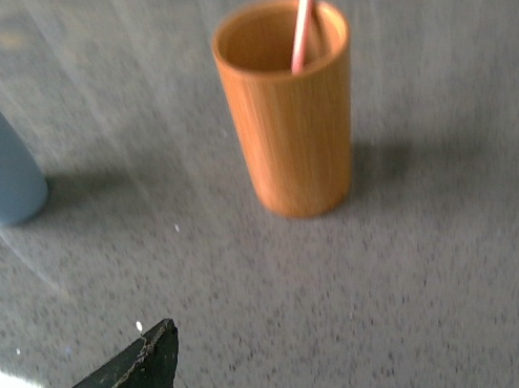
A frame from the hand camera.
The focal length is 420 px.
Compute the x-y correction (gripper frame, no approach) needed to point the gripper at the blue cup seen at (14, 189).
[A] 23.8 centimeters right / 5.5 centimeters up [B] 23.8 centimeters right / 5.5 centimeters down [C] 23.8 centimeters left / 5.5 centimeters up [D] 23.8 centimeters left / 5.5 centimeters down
D
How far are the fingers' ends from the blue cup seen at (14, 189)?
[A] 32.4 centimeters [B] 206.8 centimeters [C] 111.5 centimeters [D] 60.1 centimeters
A
